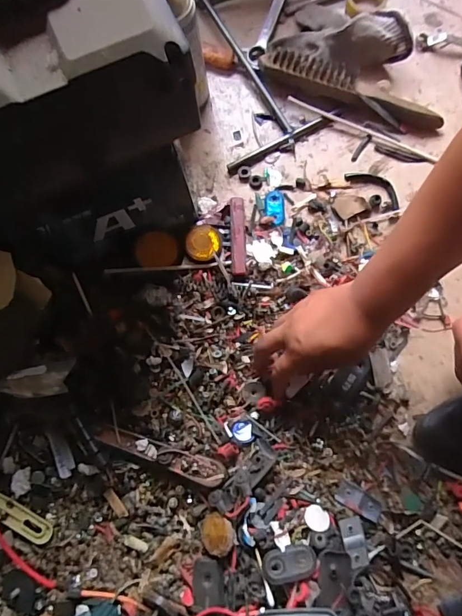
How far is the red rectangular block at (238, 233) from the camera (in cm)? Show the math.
Endpoints: (236, 197), (239, 278)
Actual span ≈ 10.2 cm
Apparent span = √((239 - 236)² + (278 - 197)²) = 81 px
Focal length ≈ 420 px
Distance from the camera = focal length · actual span / apparent span = 420 · 10.2 / 81 = 52.9 cm
